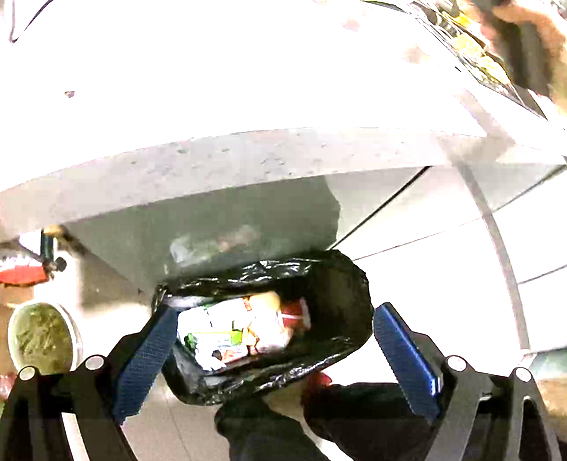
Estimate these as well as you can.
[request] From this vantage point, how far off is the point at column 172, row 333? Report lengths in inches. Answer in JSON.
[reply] {"result_in": 4.1}
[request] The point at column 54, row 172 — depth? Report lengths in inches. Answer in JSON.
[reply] {"result_in": 3.1}
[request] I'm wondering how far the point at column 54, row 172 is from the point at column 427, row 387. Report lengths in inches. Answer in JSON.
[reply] {"result_in": 6.1}
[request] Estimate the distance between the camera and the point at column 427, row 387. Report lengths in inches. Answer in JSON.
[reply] {"result_in": 2.6}
